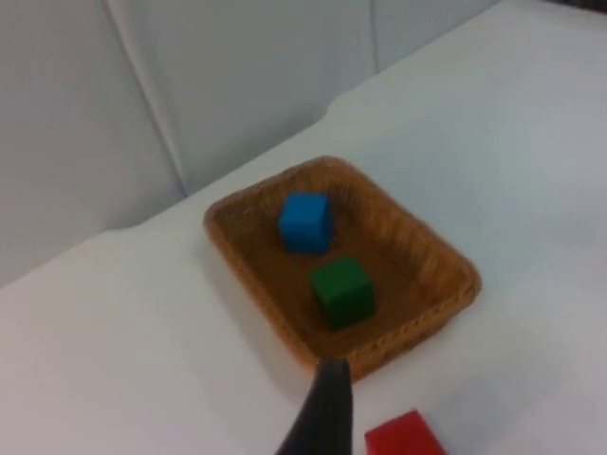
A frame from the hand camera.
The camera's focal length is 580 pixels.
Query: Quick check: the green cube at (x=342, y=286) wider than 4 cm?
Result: yes
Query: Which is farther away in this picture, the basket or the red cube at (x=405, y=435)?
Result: the basket
